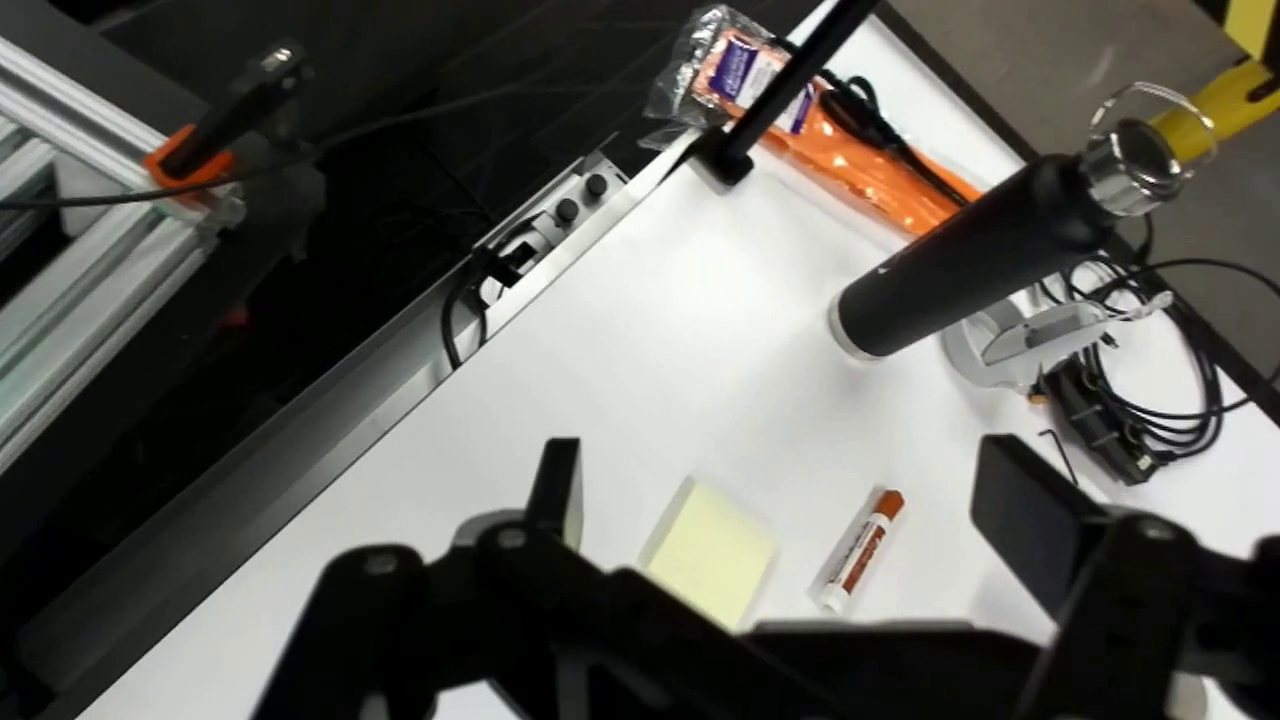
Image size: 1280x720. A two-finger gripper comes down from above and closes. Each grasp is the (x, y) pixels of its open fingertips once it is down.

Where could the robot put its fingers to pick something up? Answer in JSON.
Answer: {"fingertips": [[845, 523], [879, 555]]}

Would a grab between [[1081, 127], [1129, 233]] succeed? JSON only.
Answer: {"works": true}

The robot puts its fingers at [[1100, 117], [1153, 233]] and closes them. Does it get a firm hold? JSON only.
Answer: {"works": true}

